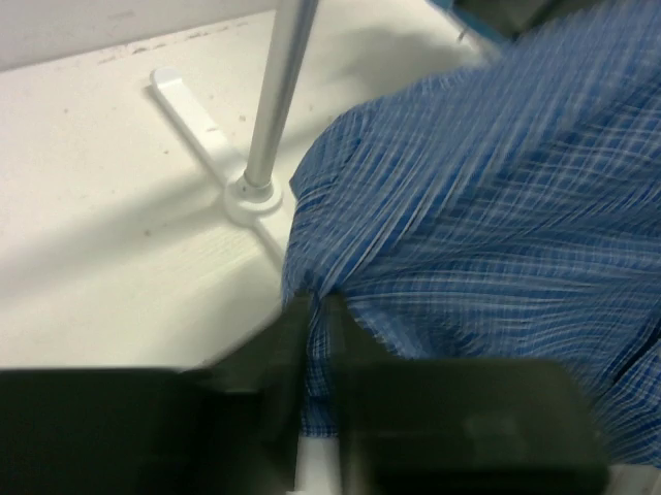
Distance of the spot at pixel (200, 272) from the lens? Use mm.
around 369mm
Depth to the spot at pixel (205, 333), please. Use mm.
around 344mm
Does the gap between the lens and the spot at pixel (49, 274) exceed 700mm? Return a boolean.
false
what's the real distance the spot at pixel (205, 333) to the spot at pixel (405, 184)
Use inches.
around 9.9in
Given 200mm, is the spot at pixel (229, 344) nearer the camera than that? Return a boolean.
false
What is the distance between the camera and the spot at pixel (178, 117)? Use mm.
around 437mm
